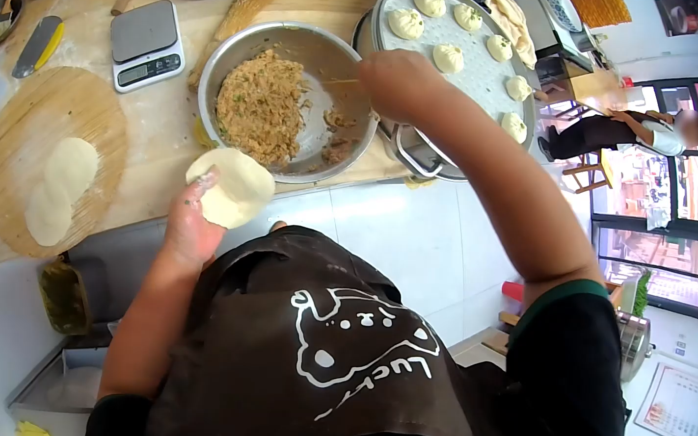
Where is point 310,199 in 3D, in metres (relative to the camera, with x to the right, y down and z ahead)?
(-0.176, -0.086, 1.369)

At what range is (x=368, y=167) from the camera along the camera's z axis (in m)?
0.556

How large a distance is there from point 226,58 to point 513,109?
63.8 cm

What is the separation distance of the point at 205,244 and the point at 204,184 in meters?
0.078

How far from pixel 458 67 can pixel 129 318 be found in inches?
26.36

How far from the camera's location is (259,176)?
1.217 ft

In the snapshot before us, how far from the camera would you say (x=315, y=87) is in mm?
516

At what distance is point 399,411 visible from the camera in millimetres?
134

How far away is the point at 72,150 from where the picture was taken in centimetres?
33.8

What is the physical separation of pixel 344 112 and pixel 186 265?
1.185 ft

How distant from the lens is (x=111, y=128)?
36.7cm

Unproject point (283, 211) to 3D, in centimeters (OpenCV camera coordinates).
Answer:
(-29.1, -2.9, 132.8)

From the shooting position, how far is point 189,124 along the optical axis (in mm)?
441

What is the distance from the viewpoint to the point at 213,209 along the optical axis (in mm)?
369

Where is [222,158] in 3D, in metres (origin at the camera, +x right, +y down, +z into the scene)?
(-0.158, -0.079, 0.355)

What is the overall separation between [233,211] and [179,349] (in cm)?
23.3

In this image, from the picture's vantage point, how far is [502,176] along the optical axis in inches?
9.66
